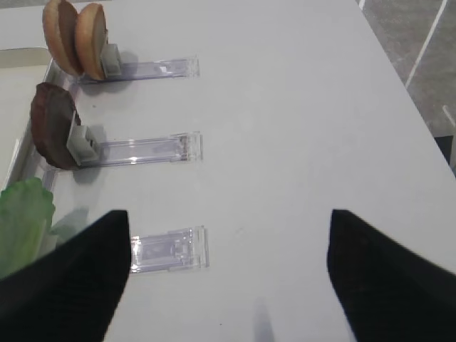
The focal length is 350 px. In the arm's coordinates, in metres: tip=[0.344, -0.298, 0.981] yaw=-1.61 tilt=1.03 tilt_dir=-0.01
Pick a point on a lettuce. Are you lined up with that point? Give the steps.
Lettuce: pixel (25, 221)
Spot straight below the gripper: below the picture
Offset right in the picture ≈ -0.170 m
Offset up in the picture ≈ 0.077 m
Picture right, in the arm's axes = (cos(yaw), sin(yaw)) = (cos(-1.61), sin(-1.61)) = (-0.039, -0.999)
Picture up, in the arm's axes = (-sin(yaw), cos(yaw)) = (0.999, -0.039)
Move = offset right * picture right + offset up * picture up = -0.170 * (-0.039, -0.999) + 0.077 * (0.999, -0.039) = (0.084, 0.167) m
New position = tip + move = (0.344, -0.298) + (0.084, 0.167) = (0.428, -0.131) m
Distance to move = sqrt(0.084^2 + 0.167^2) = 0.187 m
Lined up (within 0.02 m)? 0.187 >= 0.02, so no
